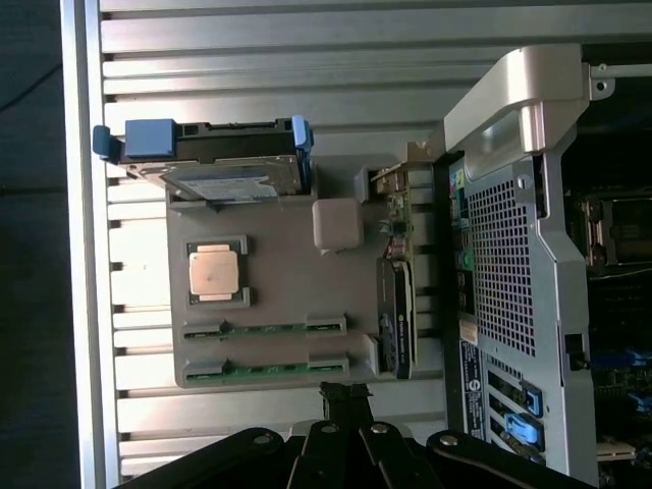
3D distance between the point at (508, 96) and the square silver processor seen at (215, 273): 10.4 in
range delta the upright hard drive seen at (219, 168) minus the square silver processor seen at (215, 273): -4.7 in
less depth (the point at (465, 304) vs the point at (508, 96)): the point at (508, 96)
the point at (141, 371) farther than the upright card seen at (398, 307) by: 2.9 in
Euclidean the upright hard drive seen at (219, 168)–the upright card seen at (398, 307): 6.4 in
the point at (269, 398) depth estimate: 14.8 in
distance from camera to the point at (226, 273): 14.0 in
